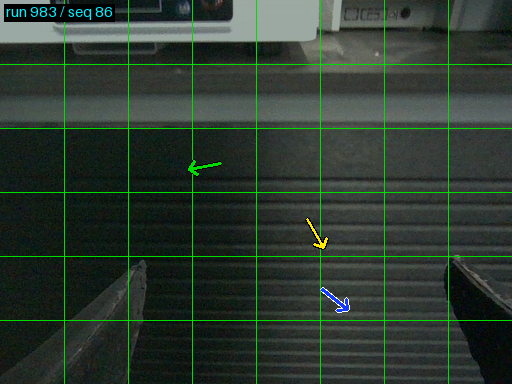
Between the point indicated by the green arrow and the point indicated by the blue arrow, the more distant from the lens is the point indicated by the blue arrow.
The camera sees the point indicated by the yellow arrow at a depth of 33.7 centimeters.
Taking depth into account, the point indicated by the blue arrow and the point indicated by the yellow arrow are 8.7 centimeters apart.
